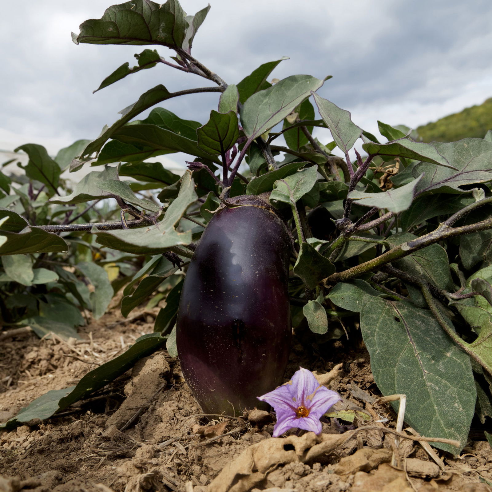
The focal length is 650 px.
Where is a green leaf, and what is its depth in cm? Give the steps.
Pixel: (419, 369)
Endpoints: (368, 295), (465, 442)
Size in pixels = √((465 - 368)² + (442 - 295)²) = 176 px
Physical size ≈ 13.6 cm
Depth = focal length · physical size / size in pixels = 650 · 13.6 / 176 = 50.2 cm
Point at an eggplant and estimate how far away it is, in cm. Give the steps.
Pixel: (236, 308)
Endpoints: (223, 412), (250, 198)
Size in pixels = √((250 - 223)² + (412 - 198)²) = 216 px
Physical size ≈ 16.7 cm
Depth = focal length · physical size / size in pixels = 650 · 16.7 / 216 = 50.3 cm
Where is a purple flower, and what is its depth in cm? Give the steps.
Pixel: (300, 403)
Endpoints: (277, 414), (334, 391)
Size in pixels = √((334 - 277)² + (414 - 391)²) = 61 px
Physical size ≈ 4.5 cm
Depth = focal length · physical size / size in pixels = 650 · 4.5 / 61 = 48.0 cm
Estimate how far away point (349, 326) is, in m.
0.605
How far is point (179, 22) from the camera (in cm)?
59.9
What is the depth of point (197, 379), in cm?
51.0
